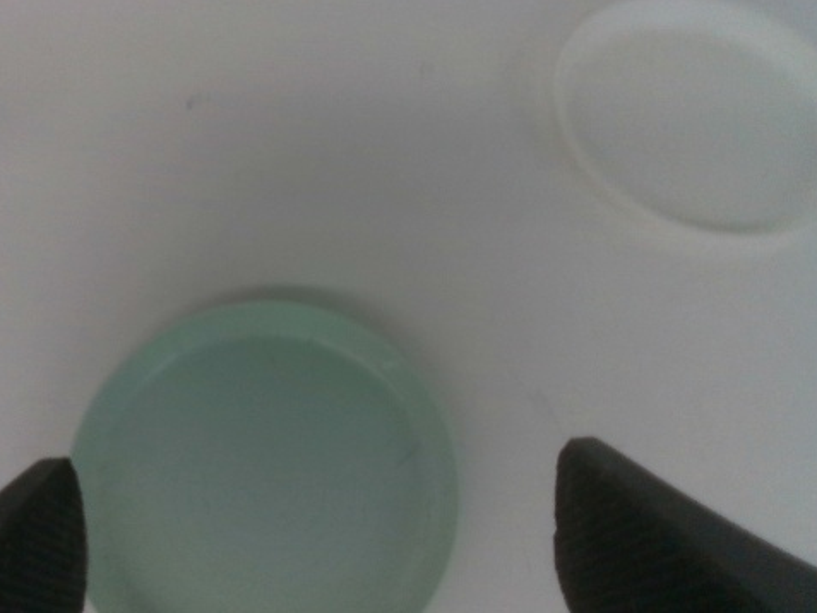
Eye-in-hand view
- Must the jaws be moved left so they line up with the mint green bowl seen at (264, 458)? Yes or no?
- Yes.
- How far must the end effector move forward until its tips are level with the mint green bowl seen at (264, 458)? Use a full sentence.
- Projected onto the approach axis, the distance from the fingertips to the mint green bowl seen at (264, 458) comes to 22.9 centimetres.
